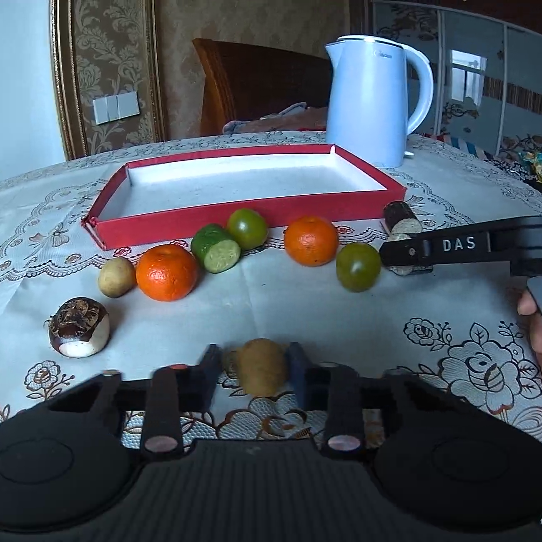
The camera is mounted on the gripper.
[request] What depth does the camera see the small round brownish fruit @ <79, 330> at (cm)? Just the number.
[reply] 16.0
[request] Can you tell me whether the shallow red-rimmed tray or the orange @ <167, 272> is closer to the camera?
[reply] orange
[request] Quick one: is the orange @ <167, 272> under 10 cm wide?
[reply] yep
